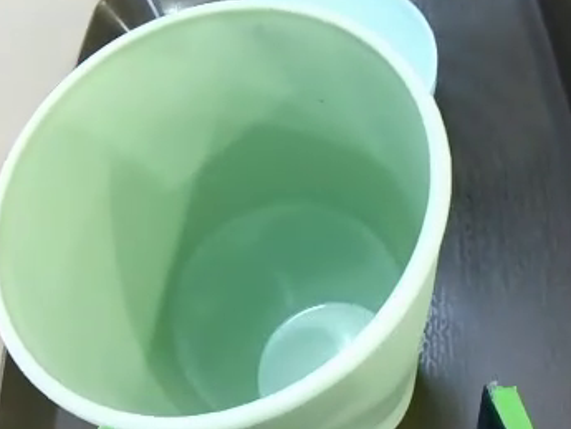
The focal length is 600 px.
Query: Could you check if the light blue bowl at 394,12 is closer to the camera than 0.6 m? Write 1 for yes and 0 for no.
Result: 1
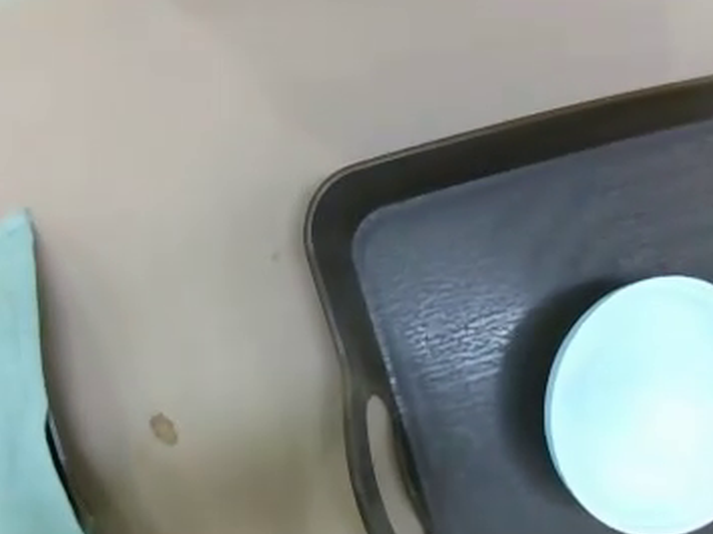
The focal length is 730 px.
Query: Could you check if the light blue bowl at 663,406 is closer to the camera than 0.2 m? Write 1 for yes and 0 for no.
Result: 0
